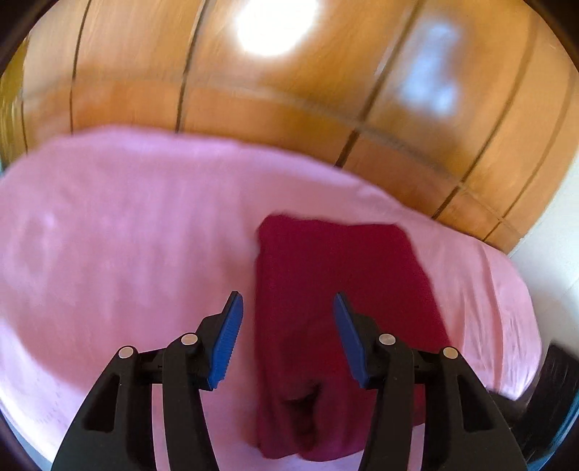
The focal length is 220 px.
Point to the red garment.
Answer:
(325, 275)

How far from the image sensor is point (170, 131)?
436mm

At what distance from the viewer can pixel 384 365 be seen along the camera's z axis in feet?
0.218

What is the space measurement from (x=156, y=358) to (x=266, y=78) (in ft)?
1.624

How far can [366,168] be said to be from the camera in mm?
534

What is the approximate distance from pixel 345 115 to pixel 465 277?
481 mm

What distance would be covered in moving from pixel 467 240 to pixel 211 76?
0.890 meters

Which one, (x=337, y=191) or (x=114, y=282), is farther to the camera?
(x=337, y=191)

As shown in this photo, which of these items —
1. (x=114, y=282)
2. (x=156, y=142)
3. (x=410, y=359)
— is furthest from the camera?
(x=156, y=142)

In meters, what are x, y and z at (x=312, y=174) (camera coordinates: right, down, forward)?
(0.050, -0.141, 0.464)

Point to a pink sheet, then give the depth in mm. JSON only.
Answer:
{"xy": [126, 236], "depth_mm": 218}

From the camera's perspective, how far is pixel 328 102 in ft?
1.372

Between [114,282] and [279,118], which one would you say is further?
[279,118]

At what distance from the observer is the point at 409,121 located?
42.9 cm

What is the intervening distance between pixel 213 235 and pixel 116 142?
339 mm

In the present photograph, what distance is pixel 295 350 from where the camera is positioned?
0.174 m

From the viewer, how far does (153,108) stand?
0.391m

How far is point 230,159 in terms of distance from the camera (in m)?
0.401

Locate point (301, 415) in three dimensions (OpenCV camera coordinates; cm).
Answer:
(1.0, 15.0, 14.9)
